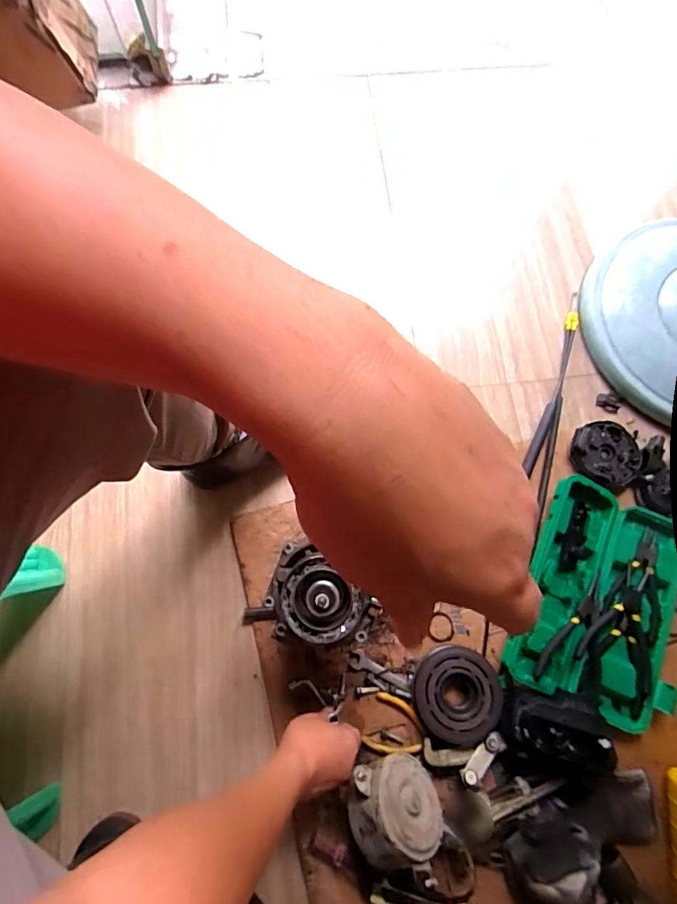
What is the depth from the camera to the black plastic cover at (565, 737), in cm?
56.5
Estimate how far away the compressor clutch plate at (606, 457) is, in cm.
69.4
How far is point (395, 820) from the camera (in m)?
0.496
